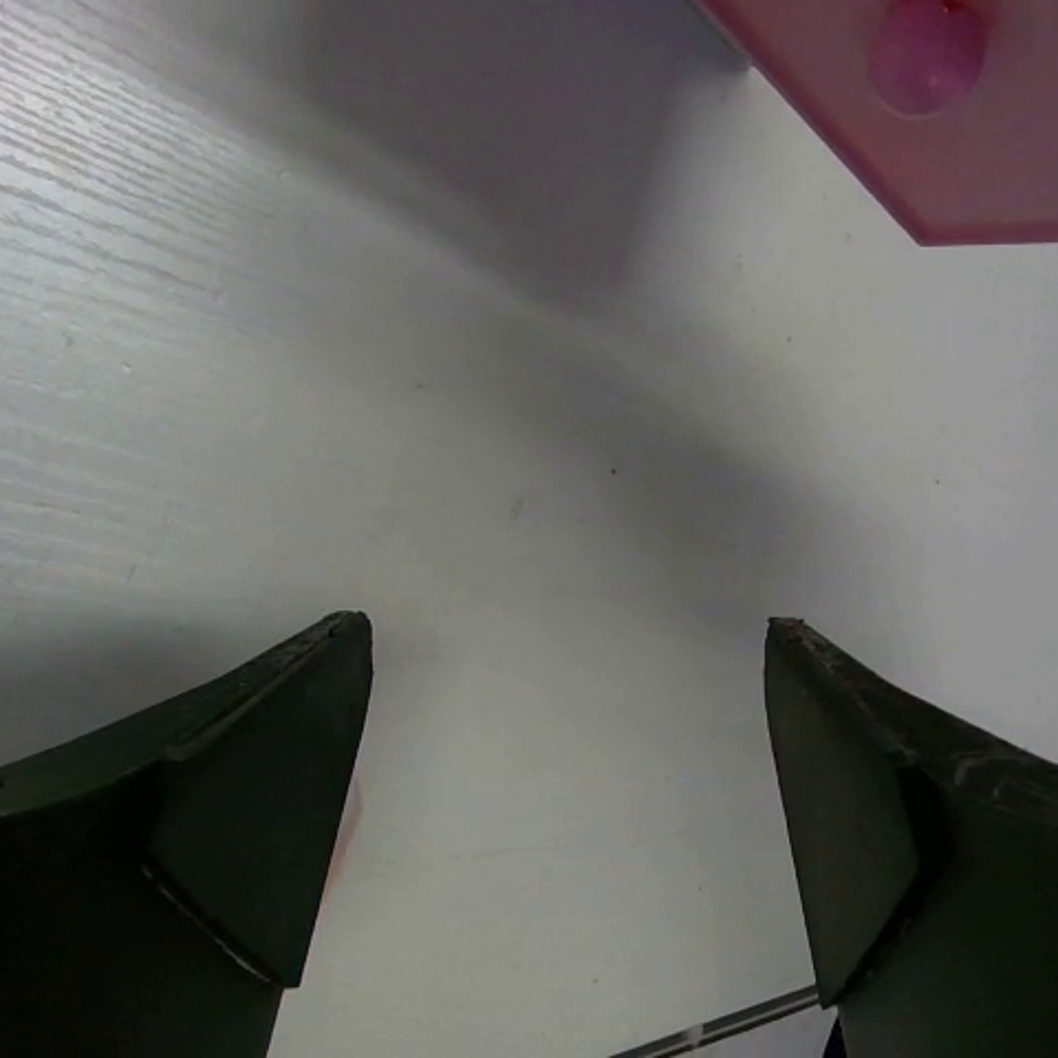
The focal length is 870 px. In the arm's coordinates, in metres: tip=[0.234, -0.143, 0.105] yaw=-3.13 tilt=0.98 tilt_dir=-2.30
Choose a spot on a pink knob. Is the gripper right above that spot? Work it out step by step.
Pink knob: at (931, 45)
Going straight down, the gripper lands at: (306, 544)
Offset right in the picture ≈ 0.055 m
Offset up in the picture ≈ 0.098 m
Picture right, in the arm's axes = (cos(yaw), sin(yaw)) = (cos(-3.13), sin(-3.13)) = (-1.000, -0.012)
Picture up, in the arm's axes = (-sin(yaw), cos(yaw)) = (0.012, -1.000)
Move = offset right · picture right + offset up · picture up = 0.055 · (-1.000, -0.012) + 0.098 · (0.012, -1.000) = (-0.054, -0.099) m
Goal = tip + move = (0.234, -0.143) + (-0.054, -0.099) = (0.180, -0.242) m
Length of the move = √((-0.054)² + (-0.099)²) = 0.113 m
Lined up (within 0.02 m)? 0.113 ≥ 0.02, so no
